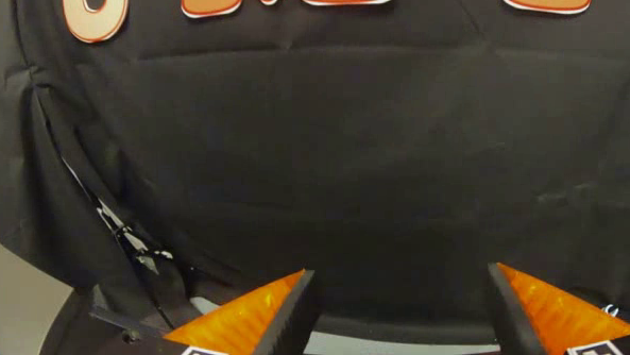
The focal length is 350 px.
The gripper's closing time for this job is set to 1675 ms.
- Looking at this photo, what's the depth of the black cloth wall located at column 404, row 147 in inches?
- 24.2 inches
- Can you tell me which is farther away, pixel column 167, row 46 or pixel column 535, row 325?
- Pixel column 167, row 46
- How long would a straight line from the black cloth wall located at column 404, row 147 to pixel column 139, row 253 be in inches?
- 42.1 inches
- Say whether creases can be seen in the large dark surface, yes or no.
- Yes, it has creases.
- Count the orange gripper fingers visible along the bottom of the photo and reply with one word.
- Two
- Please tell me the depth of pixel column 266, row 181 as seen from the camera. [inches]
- 29.4 inches
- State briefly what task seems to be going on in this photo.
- Approaching a decorated black sheet
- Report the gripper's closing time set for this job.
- The gripper's closing time is set to 1675 ms.
